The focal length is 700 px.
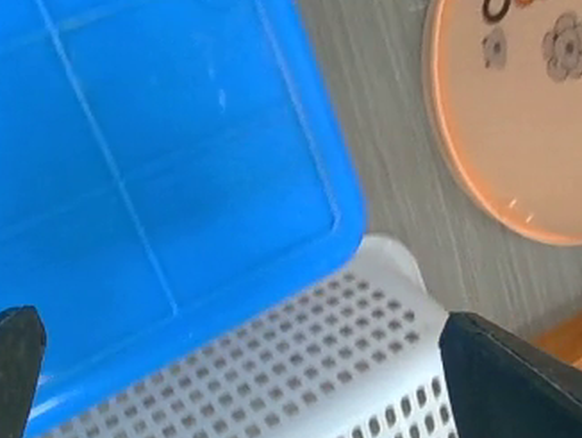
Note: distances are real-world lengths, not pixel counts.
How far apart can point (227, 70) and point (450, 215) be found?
0.251 metres

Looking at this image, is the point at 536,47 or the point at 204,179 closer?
the point at 204,179

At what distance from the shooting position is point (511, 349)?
11.7 centimetres

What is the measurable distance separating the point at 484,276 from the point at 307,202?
246 mm

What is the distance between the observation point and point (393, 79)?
0.440 meters

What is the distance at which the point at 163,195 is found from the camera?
25.0 cm

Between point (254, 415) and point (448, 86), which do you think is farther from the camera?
point (448, 86)

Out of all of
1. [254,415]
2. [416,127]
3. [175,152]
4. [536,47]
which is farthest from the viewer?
[416,127]

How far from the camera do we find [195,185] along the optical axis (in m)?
0.255

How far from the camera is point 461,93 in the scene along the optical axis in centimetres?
42.1

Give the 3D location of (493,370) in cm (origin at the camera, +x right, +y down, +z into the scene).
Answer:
(3.5, 2.6, 12.1)

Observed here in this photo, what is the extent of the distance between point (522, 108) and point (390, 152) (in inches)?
3.39

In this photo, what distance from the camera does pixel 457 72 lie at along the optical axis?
0.421m

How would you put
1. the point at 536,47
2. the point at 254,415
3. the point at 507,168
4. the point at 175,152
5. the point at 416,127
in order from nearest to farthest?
the point at 175,152, the point at 254,415, the point at 536,47, the point at 507,168, the point at 416,127

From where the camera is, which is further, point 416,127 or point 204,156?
point 416,127

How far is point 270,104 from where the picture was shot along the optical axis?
0.268 m

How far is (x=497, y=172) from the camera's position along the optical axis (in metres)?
0.430

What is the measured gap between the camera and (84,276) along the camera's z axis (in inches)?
9.39

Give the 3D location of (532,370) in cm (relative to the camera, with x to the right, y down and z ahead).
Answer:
(3.6, 2.3, 10.6)

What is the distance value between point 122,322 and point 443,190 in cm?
27.5

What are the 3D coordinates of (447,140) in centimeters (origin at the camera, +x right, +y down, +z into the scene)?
(9.7, -4.9, 44.5)

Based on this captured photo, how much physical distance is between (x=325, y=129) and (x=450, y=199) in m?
0.209
